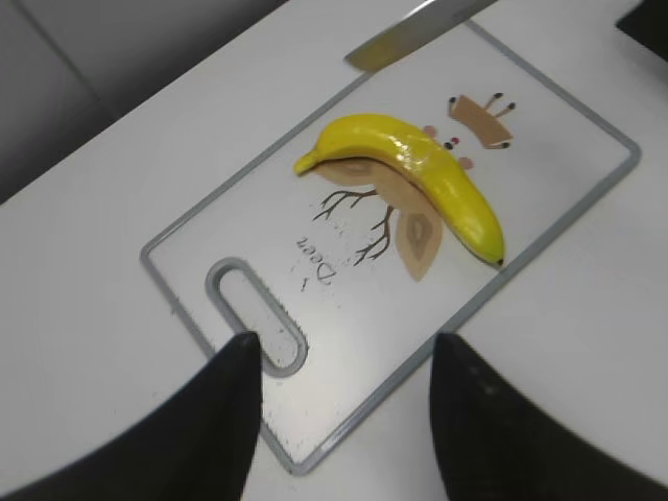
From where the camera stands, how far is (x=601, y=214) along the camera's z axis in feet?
1.271

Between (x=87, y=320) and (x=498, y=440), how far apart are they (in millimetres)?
424

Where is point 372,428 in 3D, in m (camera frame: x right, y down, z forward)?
(0.025, 0.138, 0.368)

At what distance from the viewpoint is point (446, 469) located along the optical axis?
10.7 cm

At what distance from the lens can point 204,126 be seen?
0.473m

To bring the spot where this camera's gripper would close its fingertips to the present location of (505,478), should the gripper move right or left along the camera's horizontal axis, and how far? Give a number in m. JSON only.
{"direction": "right", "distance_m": 0.022}

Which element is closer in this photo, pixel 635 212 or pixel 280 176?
pixel 635 212

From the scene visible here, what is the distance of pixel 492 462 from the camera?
8.1 cm

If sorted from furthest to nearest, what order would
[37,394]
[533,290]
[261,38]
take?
[261,38] → [37,394] → [533,290]

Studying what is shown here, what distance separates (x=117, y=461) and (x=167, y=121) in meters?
0.454

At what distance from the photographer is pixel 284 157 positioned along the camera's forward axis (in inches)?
17.44

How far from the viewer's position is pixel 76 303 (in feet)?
1.436

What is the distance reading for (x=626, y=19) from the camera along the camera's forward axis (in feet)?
1.408

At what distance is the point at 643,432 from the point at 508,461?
1.093ft

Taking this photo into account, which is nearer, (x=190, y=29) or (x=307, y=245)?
(x=307, y=245)

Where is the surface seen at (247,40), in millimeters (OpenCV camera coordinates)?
(-85, -188, 496)

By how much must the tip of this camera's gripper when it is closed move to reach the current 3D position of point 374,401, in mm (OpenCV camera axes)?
(25, 87, 249)

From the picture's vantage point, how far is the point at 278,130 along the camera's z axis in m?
0.457

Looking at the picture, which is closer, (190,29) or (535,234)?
(535,234)

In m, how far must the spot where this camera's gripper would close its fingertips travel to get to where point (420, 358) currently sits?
0.265

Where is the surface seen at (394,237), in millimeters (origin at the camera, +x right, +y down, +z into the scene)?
(45, 1, 403)

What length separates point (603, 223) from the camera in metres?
0.385

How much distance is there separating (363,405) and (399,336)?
0.182 ft

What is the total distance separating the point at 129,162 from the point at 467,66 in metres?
0.314

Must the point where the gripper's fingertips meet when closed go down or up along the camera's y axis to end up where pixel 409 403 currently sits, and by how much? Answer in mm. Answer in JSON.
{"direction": "down", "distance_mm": 88}

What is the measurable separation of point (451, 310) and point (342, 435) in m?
0.119

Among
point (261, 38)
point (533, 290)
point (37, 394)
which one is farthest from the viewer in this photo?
point (261, 38)
